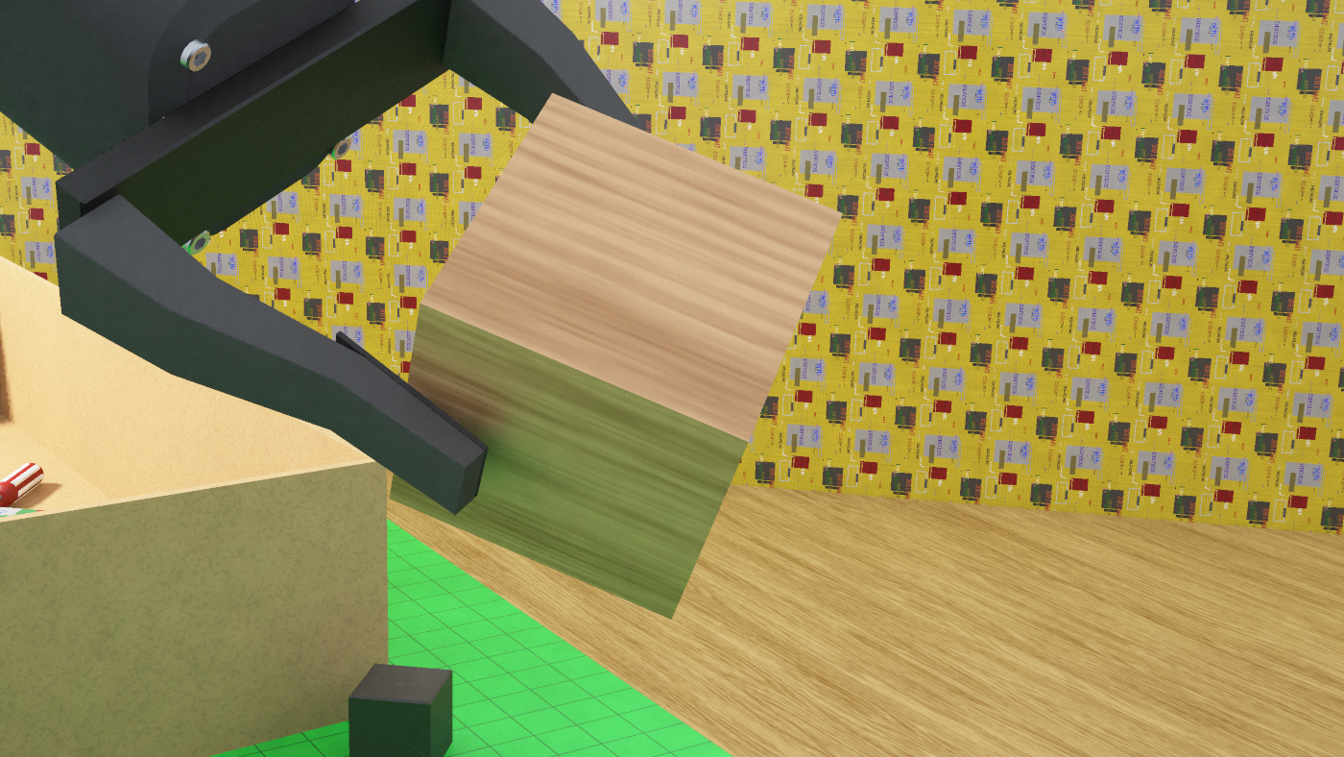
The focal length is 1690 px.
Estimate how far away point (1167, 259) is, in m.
3.938
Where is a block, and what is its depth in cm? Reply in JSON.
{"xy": [612, 346], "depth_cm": 23.1}
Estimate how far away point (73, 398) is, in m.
1.093
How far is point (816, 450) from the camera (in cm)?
419.3
